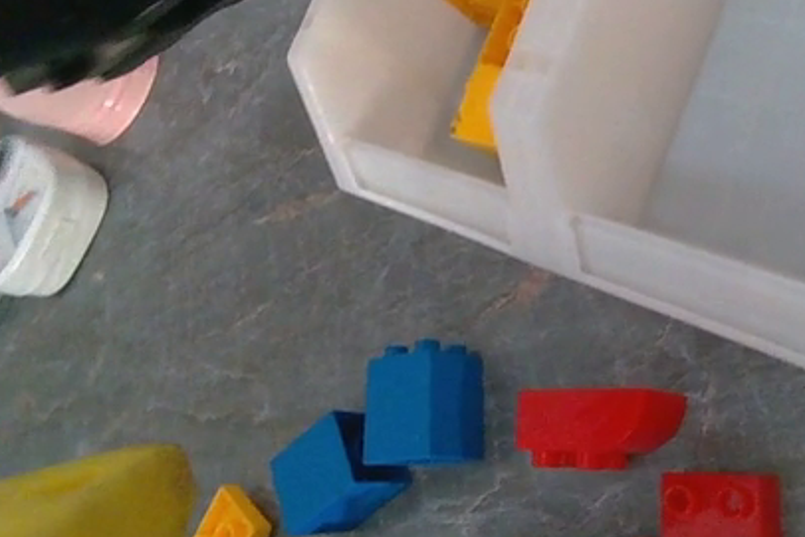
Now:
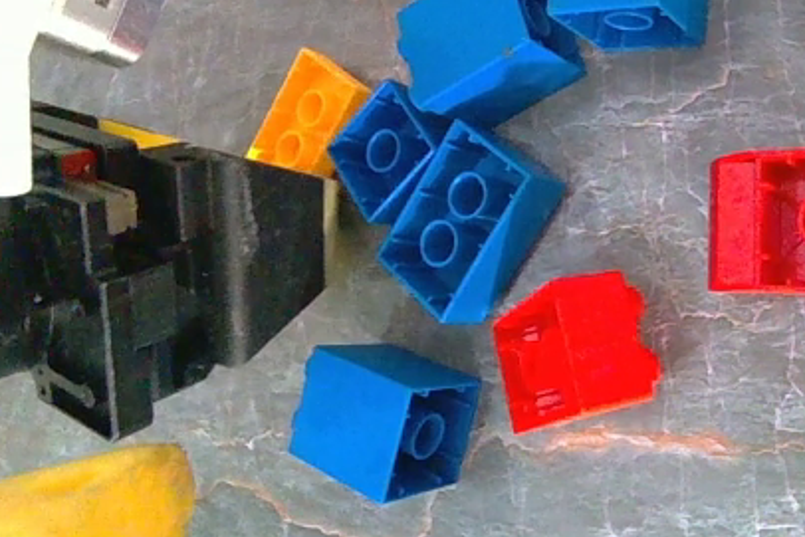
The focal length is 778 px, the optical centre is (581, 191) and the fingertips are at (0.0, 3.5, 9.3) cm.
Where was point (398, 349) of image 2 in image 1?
out of view
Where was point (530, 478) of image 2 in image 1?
out of view
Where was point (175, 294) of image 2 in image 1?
out of view
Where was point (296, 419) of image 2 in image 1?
out of view
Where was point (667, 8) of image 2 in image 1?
[438, 455]
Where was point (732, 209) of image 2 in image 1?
out of view
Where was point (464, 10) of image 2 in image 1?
[313, 462]
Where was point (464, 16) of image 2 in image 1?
[313, 466]
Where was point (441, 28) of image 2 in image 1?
[298, 475]
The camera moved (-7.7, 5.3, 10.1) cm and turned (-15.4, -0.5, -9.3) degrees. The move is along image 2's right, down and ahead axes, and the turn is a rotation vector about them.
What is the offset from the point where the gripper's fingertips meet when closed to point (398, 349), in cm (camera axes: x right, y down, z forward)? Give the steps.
Match in image 1: out of view, so can't triangulate
Depth by eye ~ 24.0 cm
Right of the camera = (x - centre x) * depth / focal length = (398 - 581) * 24.0 / 778 = -5.6 cm
Down from the camera = (y - centre y) * depth / focal length = (349 - 191) * 24.0 / 778 = 4.9 cm
From the fingertips = (right, down, depth) - fingertips = (-5.6, 4.9, 24.0) - (0.0, 3.5, 9.3) = (-5.6, 1.4, 14.7) cm
Between the fingers? no
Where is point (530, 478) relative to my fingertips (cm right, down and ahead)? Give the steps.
Match in image 1: out of view, so can't triangulate
Depth by eye ~ 21.6 cm
Right of the camera = (x - centre x) * depth / focal length = (530 - 581) * 21.6 / 778 = -1.4 cm
Down from the camera = (y - centre y) * depth / focal length = (478 - 191) * 21.6 / 778 = 8.0 cm
From the fingertips = (right, down, depth) - fingertips = (-1.4, 8.0, 21.6) - (0.0, 3.5, 9.3) = (-1.4, 4.5, 12.3) cm
Between the fingers? no
